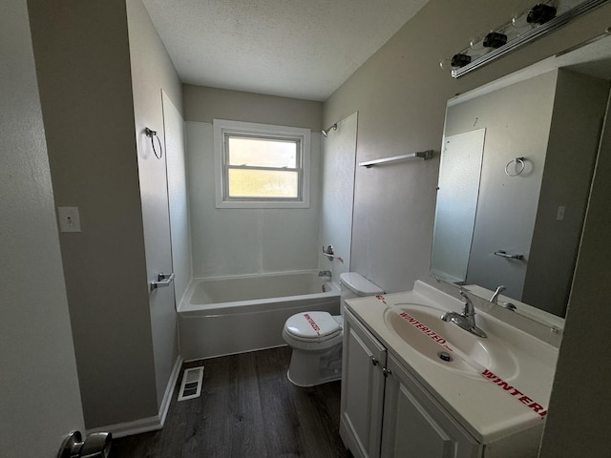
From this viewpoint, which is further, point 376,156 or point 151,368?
point 376,156

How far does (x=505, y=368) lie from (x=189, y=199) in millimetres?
2854

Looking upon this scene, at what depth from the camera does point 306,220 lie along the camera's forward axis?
3.23 meters

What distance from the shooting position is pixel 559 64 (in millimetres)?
903

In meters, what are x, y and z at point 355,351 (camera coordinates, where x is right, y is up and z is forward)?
(0.26, -0.63, 1.30)

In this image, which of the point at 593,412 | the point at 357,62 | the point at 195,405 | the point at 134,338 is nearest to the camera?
the point at 593,412

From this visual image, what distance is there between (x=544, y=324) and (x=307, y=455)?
135 centimetres

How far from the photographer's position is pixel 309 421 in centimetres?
164

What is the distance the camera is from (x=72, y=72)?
1.21 m

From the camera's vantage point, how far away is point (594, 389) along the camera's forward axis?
12.7 inches

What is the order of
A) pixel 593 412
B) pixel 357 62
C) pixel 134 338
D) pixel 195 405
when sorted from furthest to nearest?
pixel 357 62 > pixel 195 405 > pixel 134 338 > pixel 593 412

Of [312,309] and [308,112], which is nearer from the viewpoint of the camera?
[312,309]

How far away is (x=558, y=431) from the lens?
1.17 feet

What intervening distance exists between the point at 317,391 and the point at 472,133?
1948 millimetres

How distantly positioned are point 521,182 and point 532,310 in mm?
510

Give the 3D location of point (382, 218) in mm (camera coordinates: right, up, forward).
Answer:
(577, 82, 1897)

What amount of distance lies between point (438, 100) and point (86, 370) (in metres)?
2.49

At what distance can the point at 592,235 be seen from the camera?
0.33 metres

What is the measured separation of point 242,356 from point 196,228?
1453 mm

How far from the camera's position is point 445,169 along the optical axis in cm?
136

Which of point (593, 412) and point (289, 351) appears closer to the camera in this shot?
point (593, 412)

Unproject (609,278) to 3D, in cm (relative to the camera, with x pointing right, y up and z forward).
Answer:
(37, -6, 31)

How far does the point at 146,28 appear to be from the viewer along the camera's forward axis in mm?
1528
